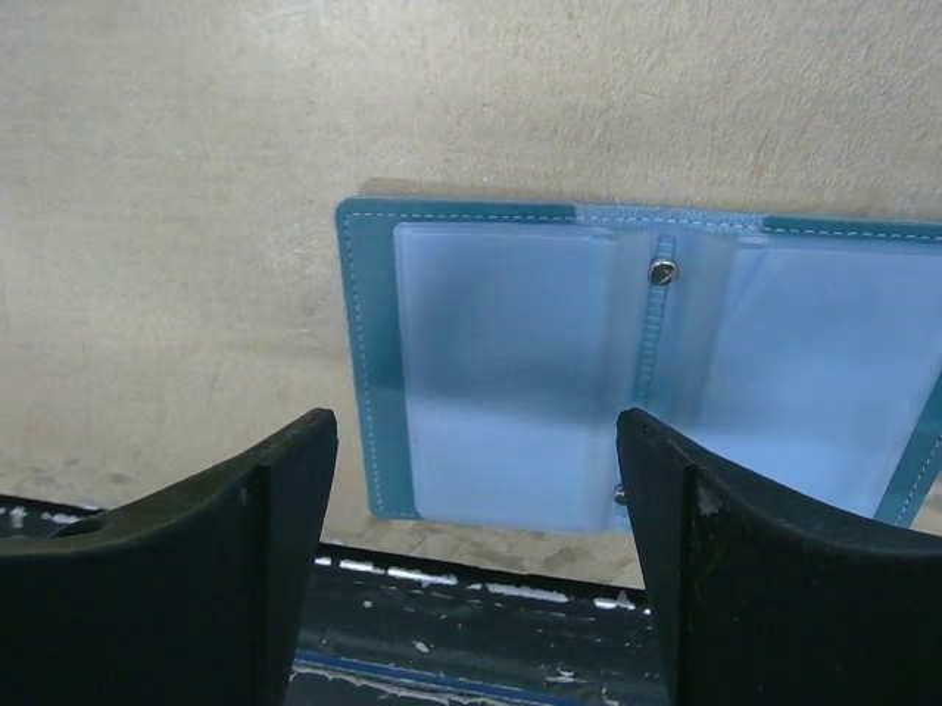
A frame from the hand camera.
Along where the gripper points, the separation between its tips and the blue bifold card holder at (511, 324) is 2.3 centimetres.
